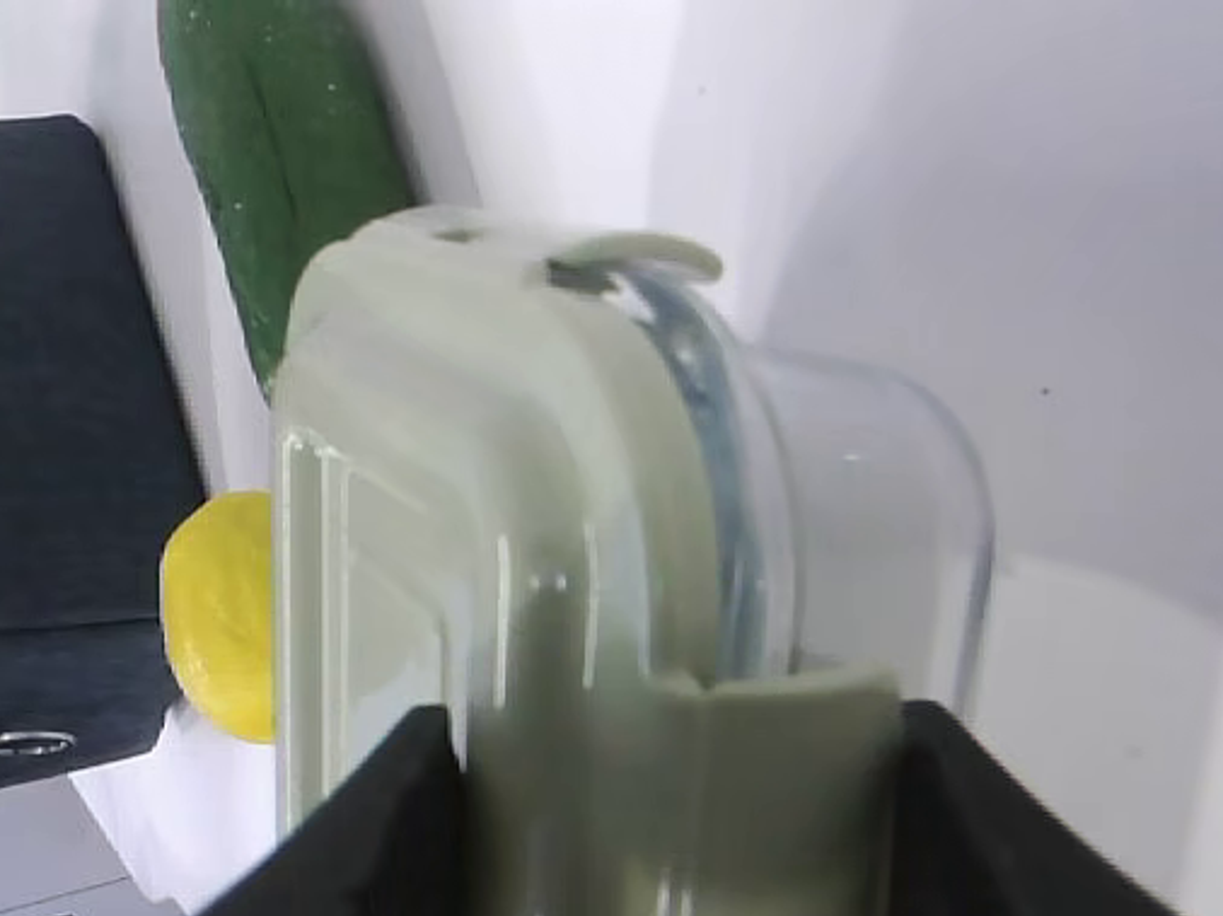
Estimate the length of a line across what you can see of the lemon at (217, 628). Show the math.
True size ≈ 6.1 cm
Edge pixels: (215, 497), (219, 729)
Size in the image = √((219 − 215)² + (729 − 497)²) = 232 px
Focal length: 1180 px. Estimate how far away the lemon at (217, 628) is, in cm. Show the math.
Distance = focal length × true size ÷ size in the image = 1180 × 6.1 ÷ 232 = 31.0 cm
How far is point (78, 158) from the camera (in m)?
0.473
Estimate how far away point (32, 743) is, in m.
0.397
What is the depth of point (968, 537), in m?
0.158
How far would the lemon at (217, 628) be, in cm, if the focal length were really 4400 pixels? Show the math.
Distance = focal length × true size ÷ size in the image = 4400 × 6.1 ÷ 232 = 115.7 cm
